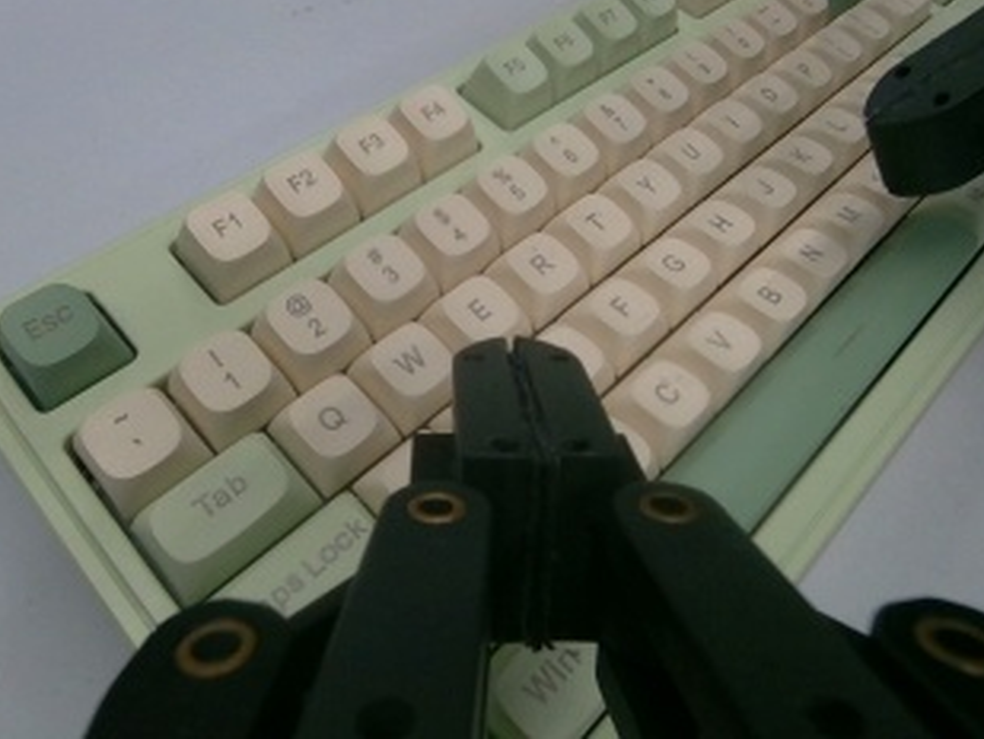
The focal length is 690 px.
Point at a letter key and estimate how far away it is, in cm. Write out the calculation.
Position in the image: (539, 269)
Edge pixels: (516, 248), (564, 303)
Apparent size = √((564 − 516)² + (303 − 248)²) = 73 px
True size ≈ 1.6 cm
Depth = focal length × true size / apparent size = 690 × 1.6 / 73 = 15.1 cm
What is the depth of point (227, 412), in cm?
12.2
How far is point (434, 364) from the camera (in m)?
0.13
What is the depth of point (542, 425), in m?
0.08
